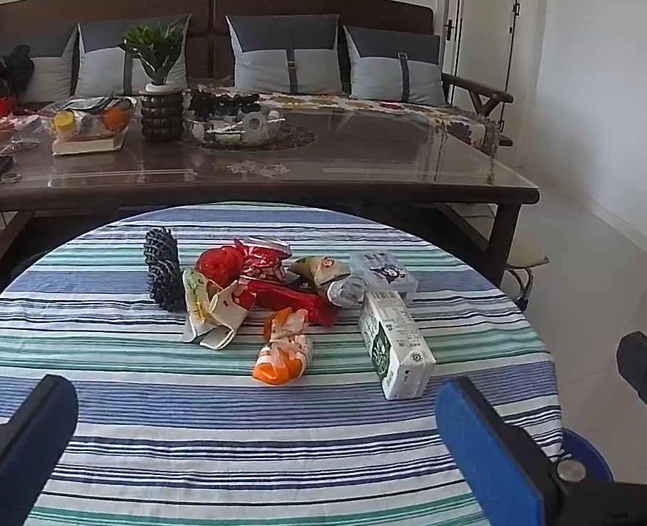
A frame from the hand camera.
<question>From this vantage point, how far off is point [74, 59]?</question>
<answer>Roughly 1670 mm from the viewpoint.</answer>
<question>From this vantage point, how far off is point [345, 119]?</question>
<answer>Roughly 1256 mm from the viewpoint.</answer>
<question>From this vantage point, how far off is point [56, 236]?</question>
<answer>Roughly 757 mm from the viewpoint.</answer>
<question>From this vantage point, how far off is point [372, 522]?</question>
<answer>Roughly 270 mm from the viewpoint.</answer>
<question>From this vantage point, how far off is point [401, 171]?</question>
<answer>Roughly 867 mm from the viewpoint.</answer>
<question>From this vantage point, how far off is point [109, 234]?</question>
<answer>Roughly 571 mm from the viewpoint.</answer>
